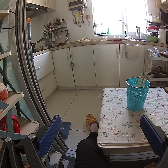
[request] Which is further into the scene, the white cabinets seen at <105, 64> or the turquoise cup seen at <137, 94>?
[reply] the white cabinets
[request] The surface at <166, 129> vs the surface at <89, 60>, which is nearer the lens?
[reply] the surface at <166, 129>
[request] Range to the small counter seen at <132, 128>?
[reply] 0.37 m
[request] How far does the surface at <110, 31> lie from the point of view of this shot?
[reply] 1.63 m
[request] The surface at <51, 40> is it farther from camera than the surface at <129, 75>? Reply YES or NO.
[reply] YES
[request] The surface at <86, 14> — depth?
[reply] 1.55 m
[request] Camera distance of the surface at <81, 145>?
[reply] 0.38 m
